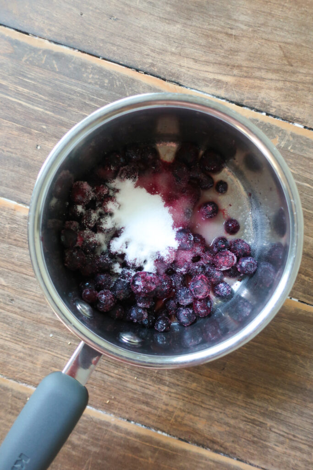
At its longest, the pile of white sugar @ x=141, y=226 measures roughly 6 cm.
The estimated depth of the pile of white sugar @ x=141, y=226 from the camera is 28 cm.
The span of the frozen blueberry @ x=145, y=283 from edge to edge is 2 cm.
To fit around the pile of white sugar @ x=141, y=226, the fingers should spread 4 cm.
